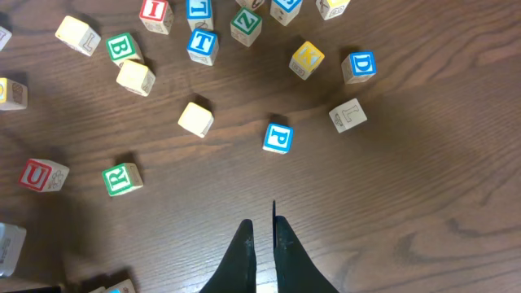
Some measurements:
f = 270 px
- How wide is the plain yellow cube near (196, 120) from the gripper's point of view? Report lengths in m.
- 0.034 meters
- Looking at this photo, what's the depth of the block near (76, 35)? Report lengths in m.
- 0.317 meters
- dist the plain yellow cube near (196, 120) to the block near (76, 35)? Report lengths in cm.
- 18.0 centimeters
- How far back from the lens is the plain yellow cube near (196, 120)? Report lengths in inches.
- 12.3 inches
